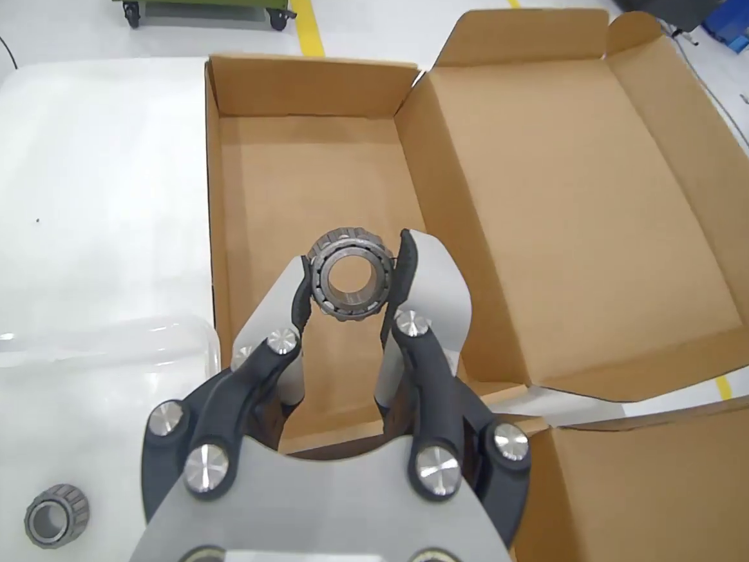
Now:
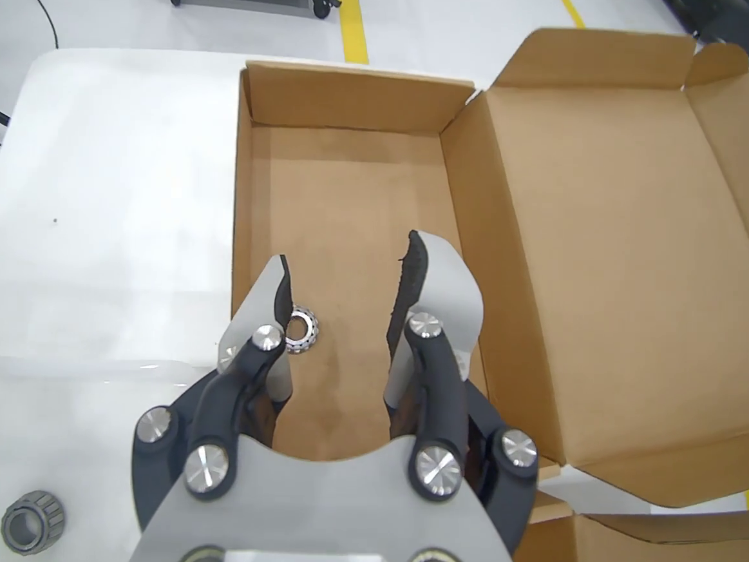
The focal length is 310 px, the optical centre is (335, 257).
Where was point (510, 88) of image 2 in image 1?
[450, 68]
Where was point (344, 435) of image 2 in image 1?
[332, 390]
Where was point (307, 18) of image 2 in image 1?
[265, 31]
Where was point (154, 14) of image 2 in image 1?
[113, 37]
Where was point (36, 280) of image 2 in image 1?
[23, 278]
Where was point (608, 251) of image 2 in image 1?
[549, 196]
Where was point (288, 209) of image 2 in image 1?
[260, 192]
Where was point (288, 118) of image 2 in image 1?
[253, 111]
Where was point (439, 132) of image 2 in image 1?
[393, 114]
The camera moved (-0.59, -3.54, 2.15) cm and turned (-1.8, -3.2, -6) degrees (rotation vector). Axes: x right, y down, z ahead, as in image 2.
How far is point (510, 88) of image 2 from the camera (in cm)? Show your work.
Same point in image 1: (450, 68)
Lens distortion: too large to triangulate
Depth by eye ~ 26.6 cm
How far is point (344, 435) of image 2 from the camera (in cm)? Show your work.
Same point in image 1: (332, 390)
Lens distortion: small
Corrected for the turn = (332, 390) rotated by (1.8, 3.2, 6) degrees = (336, 378)
Shift in y = 378 - 435 = -57 px
Pixels from centre = 378 - 257 = 121 px
Depth = (focal length * move down - pixels from centre * move ahead) / shift = (310 * (-3.54) - 121 * 2.15) / (-57) = (-1097.4 - 260.15) / (-57) = -1357.55 / (-57) = 23.8 cm
